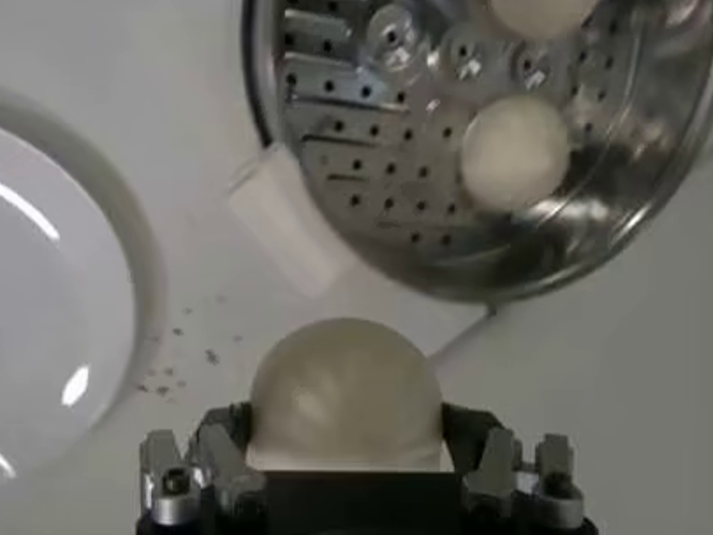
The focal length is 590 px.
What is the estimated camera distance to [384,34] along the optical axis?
1.203 feet

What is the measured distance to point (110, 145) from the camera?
0.461 meters

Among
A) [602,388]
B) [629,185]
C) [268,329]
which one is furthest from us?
[602,388]

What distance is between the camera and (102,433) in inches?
20.45

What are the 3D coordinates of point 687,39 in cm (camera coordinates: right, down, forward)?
(21.4, -14.8, 39.5)

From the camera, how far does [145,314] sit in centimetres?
50.7

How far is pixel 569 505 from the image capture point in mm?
150

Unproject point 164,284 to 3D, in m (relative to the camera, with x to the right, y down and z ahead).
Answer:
(-0.170, 0.015, 0.506)

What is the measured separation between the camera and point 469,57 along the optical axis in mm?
391

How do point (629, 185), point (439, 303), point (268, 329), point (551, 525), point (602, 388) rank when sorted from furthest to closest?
point (602, 388)
point (439, 303)
point (268, 329)
point (629, 185)
point (551, 525)

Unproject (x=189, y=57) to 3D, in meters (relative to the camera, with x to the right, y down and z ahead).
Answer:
(-0.135, -0.169, 0.466)

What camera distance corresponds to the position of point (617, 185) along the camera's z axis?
15.95 inches

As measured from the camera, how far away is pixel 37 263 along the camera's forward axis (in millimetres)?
454

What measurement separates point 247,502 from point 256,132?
401 millimetres

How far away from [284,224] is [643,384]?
1.829 feet

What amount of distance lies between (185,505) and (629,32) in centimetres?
43.1

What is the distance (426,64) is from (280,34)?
0.333ft

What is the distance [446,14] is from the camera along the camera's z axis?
378 mm

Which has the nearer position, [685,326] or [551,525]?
[551,525]

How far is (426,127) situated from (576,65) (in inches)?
4.70

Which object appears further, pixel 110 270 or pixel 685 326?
pixel 685 326

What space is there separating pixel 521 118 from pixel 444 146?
5.2 centimetres

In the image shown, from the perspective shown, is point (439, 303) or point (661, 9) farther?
point (439, 303)
